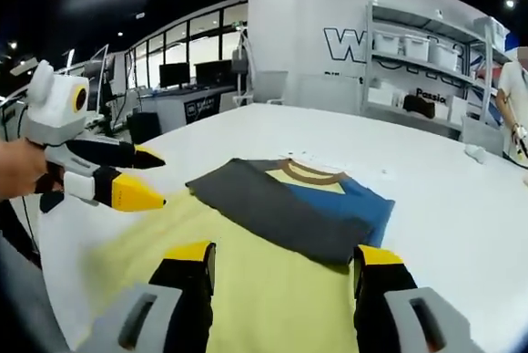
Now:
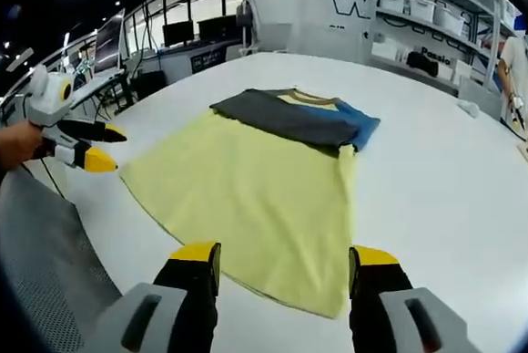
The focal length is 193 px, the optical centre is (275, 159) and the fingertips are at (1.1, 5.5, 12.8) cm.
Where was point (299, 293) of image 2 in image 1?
out of view
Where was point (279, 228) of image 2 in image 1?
out of view
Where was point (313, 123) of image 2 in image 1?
[315, 221]
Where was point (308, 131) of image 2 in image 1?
[308, 236]
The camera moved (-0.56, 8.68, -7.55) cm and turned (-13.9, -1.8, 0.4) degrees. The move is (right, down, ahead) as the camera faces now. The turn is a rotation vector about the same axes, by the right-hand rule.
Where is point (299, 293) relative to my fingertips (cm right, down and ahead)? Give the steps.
Same point in image 1: out of view, so can't triangulate
Estimated depth ≈ 13.6 cm
Right of the camera ≈ 2.0 cm
Down from the camera ≈ 11.5 cm
Offset = (right, down, depth) - fingertips = (2.0, 11.5, 13.6) - (1.1, 5.5, 12.8) = (0.9, 6.0, 0.8) cm
Would the fingertips close on that exact spot? no
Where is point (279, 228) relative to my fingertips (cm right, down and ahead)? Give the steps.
Same point in image 1: out of view, so can't triangulate
Estimated depth ≈ 19.0 cm
Right of the camera ≈ 0.4 cm
Down from the camera ≈ 7.1 cm
Offset = (right, down, depth) - fingertips = (0.4, 7.1, 19.0) - (1.1, 5.5, 12.8) = (-0.7, 1.6, 6.2) cm
Would the fingertips close on that exact spot? no
